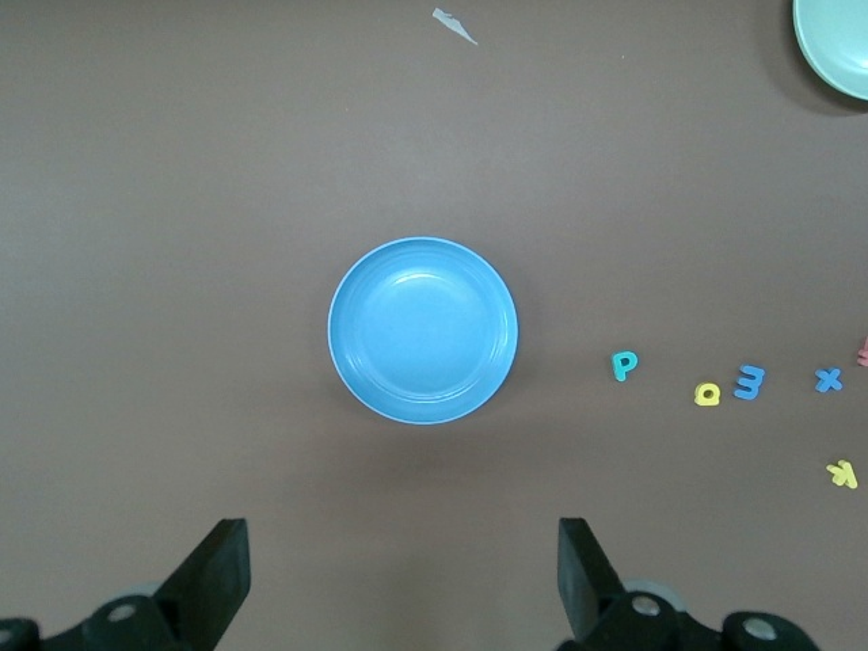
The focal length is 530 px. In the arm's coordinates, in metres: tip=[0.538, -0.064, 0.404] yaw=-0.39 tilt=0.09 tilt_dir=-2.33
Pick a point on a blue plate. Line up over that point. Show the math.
Blue plate: at (423, 322)
Spot straight below the gripper: (440, 324)
Error right in the image ~ -0.018 m
Error up in the image ~ 0.004 m
Image right, in the arm's axes = (cos(yaw), sin(yaw)) = (cos(-0.39), sin(-0.39)) = (0.925, -0.380)
Image up, in the arm's axes = (-sin(yaw), cos(yaw)) = (0.380, 0.925)
Move = error right * image right + error up * image up = -0.018 * (0.925, -0.380) + 0.004 * (0.380, 0.925) = (-0.015, 0.011) m
New position = tip + move = (0.538, -0.064) + (-0.015, 0.011) = (0.523, -0.053) m
Distance to move = sqrt((-0.015)**2 + 0.011**2) = 0.019 m
Lined up before the move (within 0.02 m)? 0.019 < 0.02, so yes
